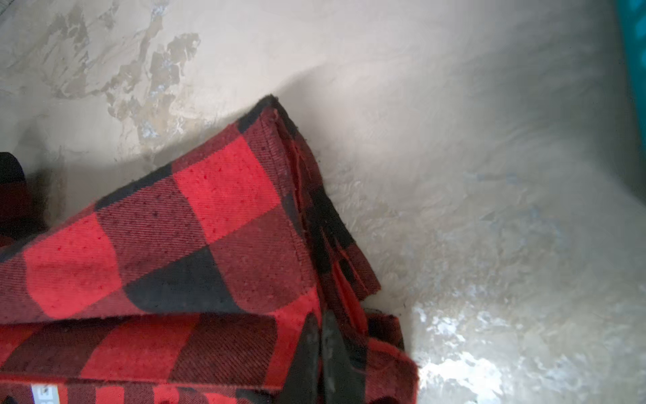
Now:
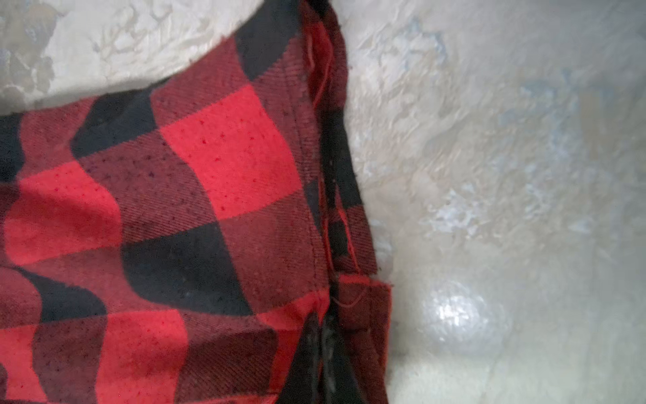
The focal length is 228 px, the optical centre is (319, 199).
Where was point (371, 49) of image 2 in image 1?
[493, 221]
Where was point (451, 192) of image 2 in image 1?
[562, 356]
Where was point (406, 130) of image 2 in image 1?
[520, 293]
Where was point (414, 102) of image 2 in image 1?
[530, 272]
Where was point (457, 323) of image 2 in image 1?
out of view
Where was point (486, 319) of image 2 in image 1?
out of view
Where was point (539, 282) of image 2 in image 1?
out of view
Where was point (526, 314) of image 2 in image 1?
out of view
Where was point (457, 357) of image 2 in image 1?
out of view
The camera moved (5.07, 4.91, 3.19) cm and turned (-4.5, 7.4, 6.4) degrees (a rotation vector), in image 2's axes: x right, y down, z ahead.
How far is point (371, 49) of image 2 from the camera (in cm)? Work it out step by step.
Same point in image 1: (493, 221)
Lens distortion: small, but non-square pixels can throw off triangulation
Depth by eye ≈ 9.2 cm
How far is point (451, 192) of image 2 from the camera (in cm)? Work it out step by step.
Same point in image 1: (562, 356)
Lens distortion: small, but non-square pixels can throw off triangulation
Depth by eye ≈ 9.0 cm
